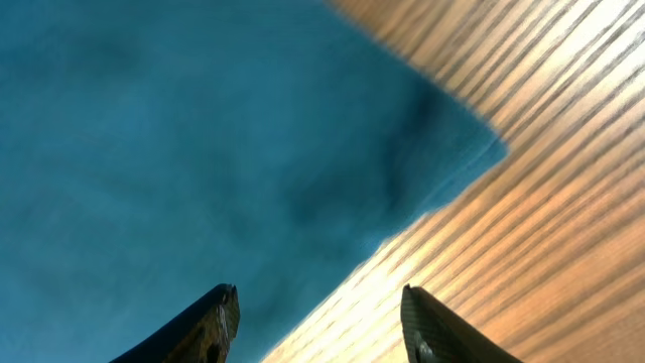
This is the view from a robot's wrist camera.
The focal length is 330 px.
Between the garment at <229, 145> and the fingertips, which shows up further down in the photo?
the fingertips
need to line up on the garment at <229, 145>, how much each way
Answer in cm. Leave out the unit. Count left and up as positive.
3.2, 3.5
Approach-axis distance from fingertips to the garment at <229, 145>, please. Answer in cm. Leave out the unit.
3.7
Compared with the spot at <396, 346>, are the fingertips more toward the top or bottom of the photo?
top
